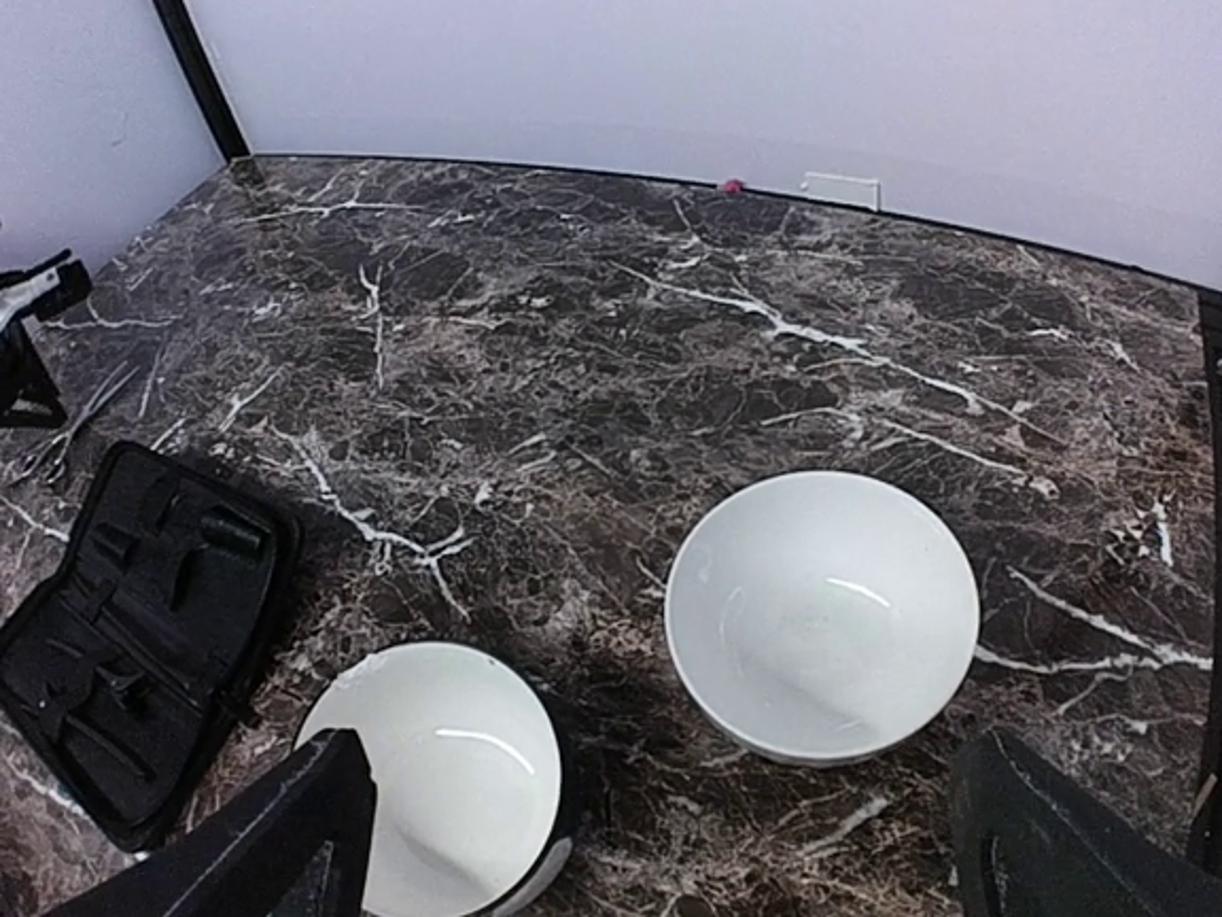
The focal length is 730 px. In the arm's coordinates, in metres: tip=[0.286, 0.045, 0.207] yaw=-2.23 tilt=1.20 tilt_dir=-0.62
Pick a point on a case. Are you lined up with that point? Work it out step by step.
Case: at (134, 659)
Where the gripper would land if lowered straight down: (725, 897)
Offset right in the image ~ -0.335 m
Offset up in the image ~ 0.098 m
Image right, in the arm's axes = (cos(yaw), sin(yaw)) = (cos(-2.23), sin(-2.23)) = (-0.612, -0.790)
Image up, in the arm's axes = (-sin(yaw), cos(yaw)) = (0.790, -0.612)
Move = offset right * image right + offset up * image up = -0.335 * (-0.612, -0.790) + 0.098 * (0.790, -0.612) = (0.282, 0.205) m
New position = tip + move = (0.286, 0.045) + (0.282, 0.205) = (0.568, 0.250) m
Distance to move = sqrt(0.282**2 + 0.205**2) = 0.349 m
Lined up (within 0.02 m)? 0.349 >= 0.02, so no
